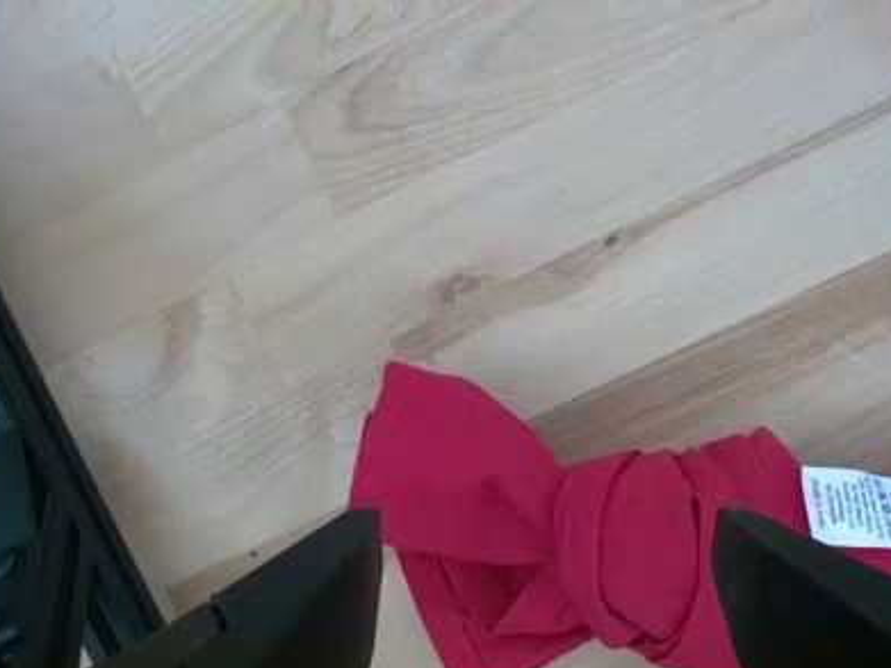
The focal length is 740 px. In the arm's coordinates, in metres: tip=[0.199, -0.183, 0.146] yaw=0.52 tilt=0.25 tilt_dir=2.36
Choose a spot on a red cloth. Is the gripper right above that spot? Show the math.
Red cloth: pixel (554, 555)
Where the gripper would land: (546, 422)
Gap right in the image ≈ 0.002 m
Gap up in the image ≈ -0.036 m
Image right, in the arm's axes = (cos(yaw), sin(yaw)) = (cos(0.52), sin(0.52)) = (0.868, 0.497)
Image up, in the arm's axes = (-sin(yaw), cos(yaw)) = (-0.497, 0.868)
Move = gap right * image right + gap up * image up = 0.002 * (0.868, 0.497) + (-0.036) * (-0.497, 0.868) = (0.020, -0.030) m
Goal = tip + move = (0.199, -0.183) + (0.020, -0.030) = (0.219, -0.213) m
Distance to move = sqrt(0.020^2 + (-0.030)^2) = 0.036 m
Lined up (within 0.02 m)? 0.036 >= 0.02, so no
